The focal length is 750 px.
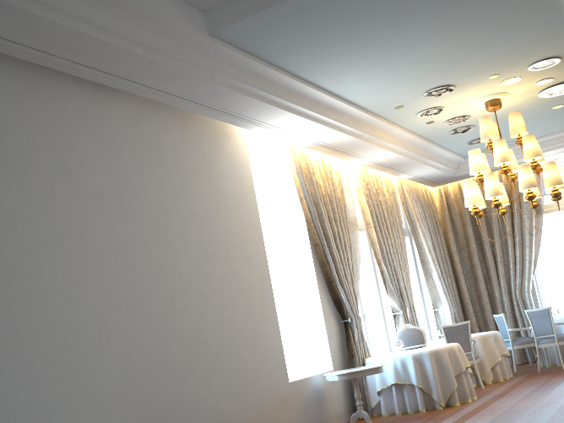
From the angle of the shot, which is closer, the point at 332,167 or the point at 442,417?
the point at 442,417

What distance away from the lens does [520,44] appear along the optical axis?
9.35m

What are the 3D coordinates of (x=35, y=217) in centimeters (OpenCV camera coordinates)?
(-214, 5, 640)

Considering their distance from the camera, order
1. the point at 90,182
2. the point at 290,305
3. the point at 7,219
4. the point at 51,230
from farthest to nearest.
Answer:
the point at 290,305, the point at 90,182, the point at 51,230, the point at 7,219

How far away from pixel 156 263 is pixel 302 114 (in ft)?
10.1

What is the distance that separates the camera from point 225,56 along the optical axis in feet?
25.6

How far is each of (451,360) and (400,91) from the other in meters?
3.86

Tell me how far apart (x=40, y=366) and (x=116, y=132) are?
8.78 ft

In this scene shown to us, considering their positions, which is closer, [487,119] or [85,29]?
[85,29]

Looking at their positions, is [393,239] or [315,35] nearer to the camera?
[315,35]

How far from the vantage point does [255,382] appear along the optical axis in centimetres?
886

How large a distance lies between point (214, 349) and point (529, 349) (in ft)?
30.9

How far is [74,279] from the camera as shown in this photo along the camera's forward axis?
6.63 m

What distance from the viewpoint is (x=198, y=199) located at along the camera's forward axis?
8.75 meters

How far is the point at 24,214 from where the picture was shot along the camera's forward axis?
6.30 m

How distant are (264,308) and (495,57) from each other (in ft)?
14.1

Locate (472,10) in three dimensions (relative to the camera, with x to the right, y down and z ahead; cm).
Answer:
(197, -208, 802)

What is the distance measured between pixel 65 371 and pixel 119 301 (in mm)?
1013

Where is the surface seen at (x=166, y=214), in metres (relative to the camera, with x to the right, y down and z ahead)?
(-1.26, 0.03, 8.12)

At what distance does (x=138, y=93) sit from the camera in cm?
776

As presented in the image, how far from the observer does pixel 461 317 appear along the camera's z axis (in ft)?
52.7

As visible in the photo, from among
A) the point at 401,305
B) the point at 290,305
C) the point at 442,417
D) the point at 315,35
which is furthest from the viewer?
the point at 401,305

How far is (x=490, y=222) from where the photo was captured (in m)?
16.4
